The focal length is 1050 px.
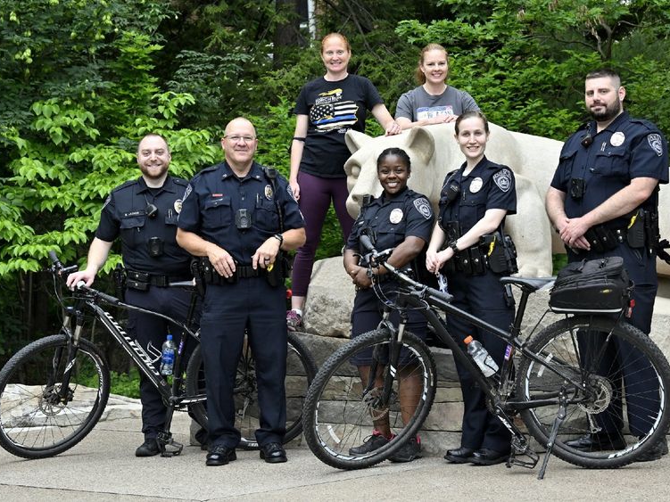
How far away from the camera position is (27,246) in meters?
9.51

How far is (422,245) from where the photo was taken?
568 cm

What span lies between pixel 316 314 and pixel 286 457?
1.10 metres

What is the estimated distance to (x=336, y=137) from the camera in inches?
262

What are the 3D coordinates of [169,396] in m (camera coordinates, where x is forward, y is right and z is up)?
(6.25, -0.98, -0.86)

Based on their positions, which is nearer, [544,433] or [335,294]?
[544,433]

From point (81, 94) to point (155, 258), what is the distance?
4.77 metres

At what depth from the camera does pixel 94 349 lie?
6323 millimetres

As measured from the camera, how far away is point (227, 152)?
590 centimetres

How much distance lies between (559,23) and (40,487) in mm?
6865

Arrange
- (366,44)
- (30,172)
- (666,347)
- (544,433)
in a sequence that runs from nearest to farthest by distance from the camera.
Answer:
(544,433), (666,347), (30,172), (366,44)

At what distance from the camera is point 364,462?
5.38 m

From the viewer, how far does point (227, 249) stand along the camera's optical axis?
5.82 meters

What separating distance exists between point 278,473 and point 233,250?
124 centimetres

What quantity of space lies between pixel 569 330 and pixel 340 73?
2415mm

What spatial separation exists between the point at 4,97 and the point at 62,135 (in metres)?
0.76

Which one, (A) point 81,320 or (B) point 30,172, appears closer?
(A) point 81,320

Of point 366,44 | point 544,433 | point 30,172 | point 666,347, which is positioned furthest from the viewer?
point 366,44

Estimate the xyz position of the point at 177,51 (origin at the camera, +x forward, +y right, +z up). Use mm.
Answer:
(14389, -2143, 2728)

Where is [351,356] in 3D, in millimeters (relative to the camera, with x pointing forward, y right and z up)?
(5250, 84, -524)

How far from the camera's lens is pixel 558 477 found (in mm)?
4970

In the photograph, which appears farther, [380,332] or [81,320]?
[81,320]

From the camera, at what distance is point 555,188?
5.70 metres
